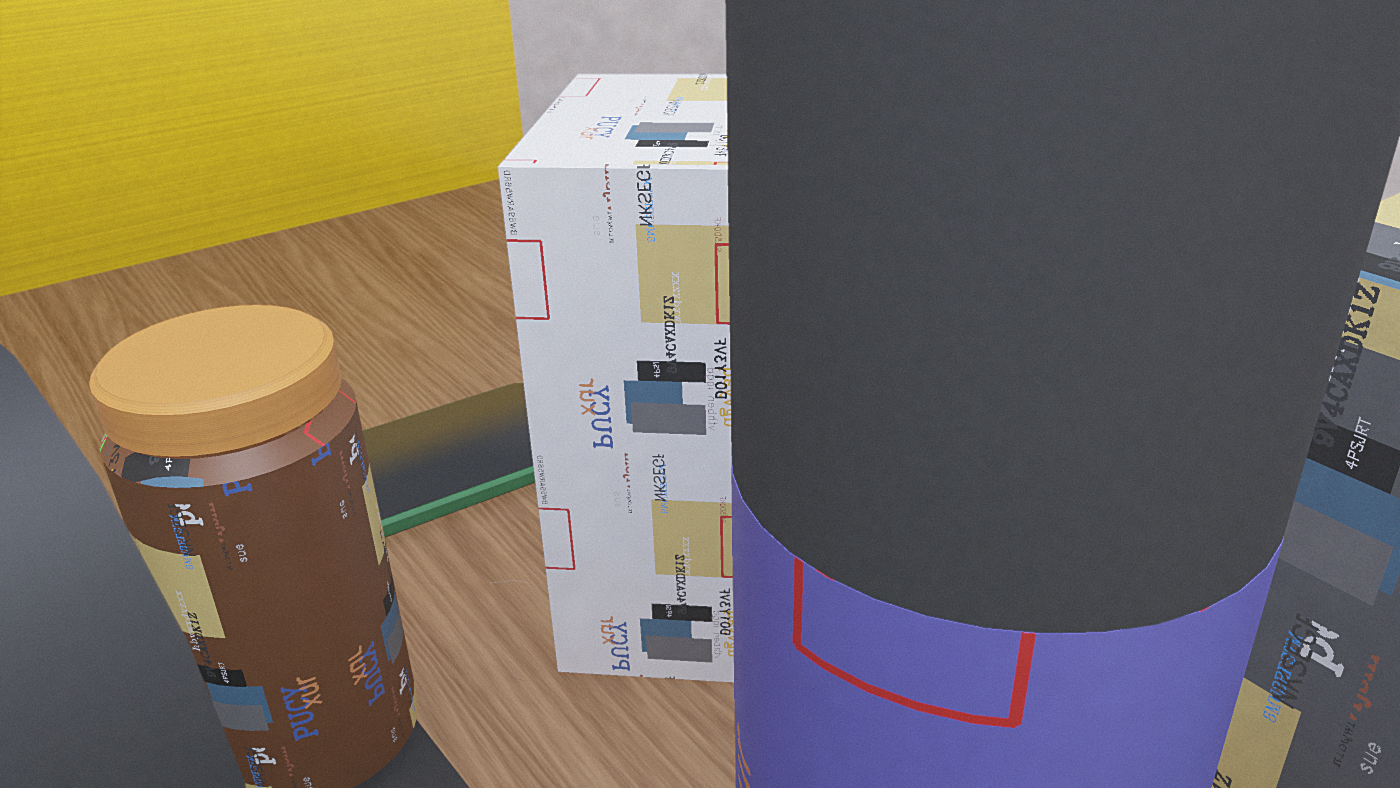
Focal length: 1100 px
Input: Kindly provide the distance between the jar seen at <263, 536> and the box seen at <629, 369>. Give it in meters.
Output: About 0.102m.
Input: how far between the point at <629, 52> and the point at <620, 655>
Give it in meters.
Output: My estimate is 2.717m.
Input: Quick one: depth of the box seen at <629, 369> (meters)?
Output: It's 0.301m away.
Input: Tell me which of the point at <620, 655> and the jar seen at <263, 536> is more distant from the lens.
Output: It would be the point at <620, 655>.
